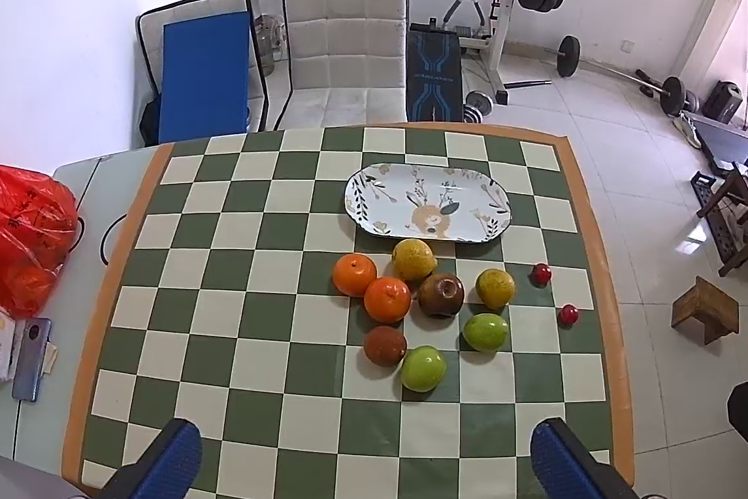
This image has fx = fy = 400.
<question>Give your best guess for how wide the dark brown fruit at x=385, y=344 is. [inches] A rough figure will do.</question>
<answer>I'd estimate 2 in.</answer>
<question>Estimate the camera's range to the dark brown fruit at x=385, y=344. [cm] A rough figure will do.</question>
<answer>That's 52 cm.</answer>
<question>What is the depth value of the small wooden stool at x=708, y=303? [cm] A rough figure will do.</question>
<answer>114 cm or so.</answer>
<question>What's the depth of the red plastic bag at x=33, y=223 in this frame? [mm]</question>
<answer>Looks like 542 mm.</answer>
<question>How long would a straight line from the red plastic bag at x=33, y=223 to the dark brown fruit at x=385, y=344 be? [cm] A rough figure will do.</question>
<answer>Roughly 67 cm in a straight line.</answer>
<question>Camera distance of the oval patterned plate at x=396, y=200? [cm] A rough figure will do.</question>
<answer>About 66 cm.</answer>
